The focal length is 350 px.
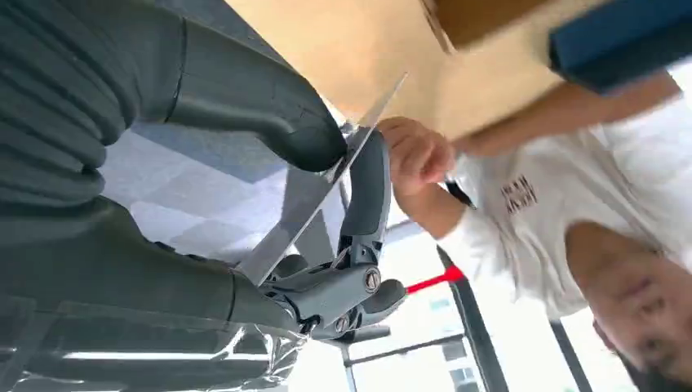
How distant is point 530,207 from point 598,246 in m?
0.132

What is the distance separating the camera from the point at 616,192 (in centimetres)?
61.4

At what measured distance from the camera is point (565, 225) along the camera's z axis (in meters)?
0.666

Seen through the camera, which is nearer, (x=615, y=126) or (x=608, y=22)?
(x=608, y=22)

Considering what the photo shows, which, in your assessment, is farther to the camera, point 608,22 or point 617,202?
point 617,202

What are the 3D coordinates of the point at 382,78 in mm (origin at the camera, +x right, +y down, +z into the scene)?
(45, -152, 447)

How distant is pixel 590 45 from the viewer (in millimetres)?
433

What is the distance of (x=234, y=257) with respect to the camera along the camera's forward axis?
8.189 ft

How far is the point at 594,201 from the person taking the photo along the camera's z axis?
2.095 feet

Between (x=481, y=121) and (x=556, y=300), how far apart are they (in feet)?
1.257

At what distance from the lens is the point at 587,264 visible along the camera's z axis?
61.2 centimetres

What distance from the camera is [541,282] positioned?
2.273 feet

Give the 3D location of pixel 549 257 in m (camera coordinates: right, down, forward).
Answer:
(0.395, 0.115, 0.682)

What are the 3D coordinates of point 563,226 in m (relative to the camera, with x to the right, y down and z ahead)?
(0.413, 0.053, 0.667)

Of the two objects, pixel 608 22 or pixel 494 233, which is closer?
pixel 608 22

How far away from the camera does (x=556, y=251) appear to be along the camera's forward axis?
674 millimetres

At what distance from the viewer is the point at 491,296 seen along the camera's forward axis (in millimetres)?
744

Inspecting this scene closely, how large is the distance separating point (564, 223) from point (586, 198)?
5.8cm

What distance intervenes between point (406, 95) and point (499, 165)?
356 mm

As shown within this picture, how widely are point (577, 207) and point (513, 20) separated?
553mm

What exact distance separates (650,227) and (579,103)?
0.247 meters
